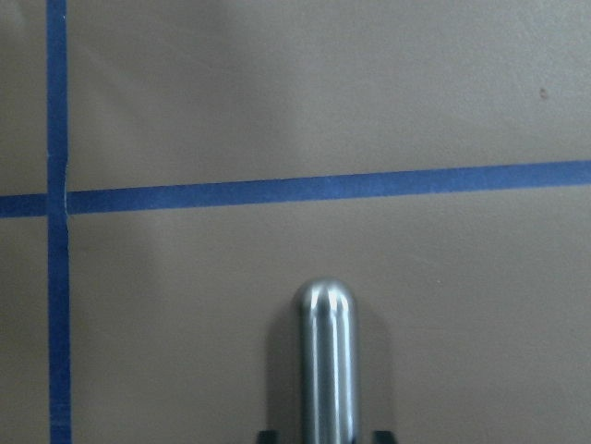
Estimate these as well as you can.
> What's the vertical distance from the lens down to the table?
176mm.
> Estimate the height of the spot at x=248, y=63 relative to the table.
0mm.
